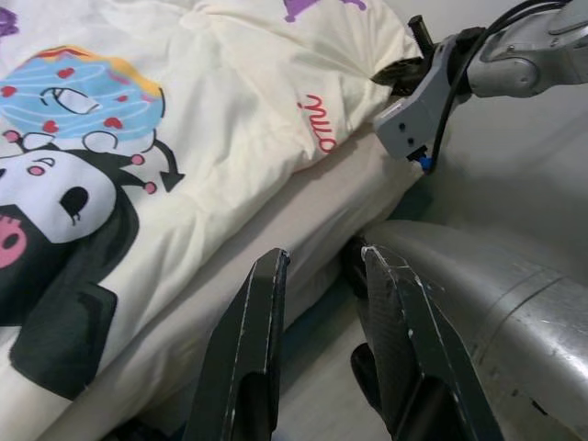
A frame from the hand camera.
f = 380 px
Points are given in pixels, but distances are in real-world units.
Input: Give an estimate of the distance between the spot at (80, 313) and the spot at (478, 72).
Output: 14.0 inches
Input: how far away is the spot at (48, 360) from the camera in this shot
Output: 9.0 inches
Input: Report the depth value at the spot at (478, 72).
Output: 12.4 inches
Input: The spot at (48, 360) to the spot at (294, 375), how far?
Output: 21.0 inches
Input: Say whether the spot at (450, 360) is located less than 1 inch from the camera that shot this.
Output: No
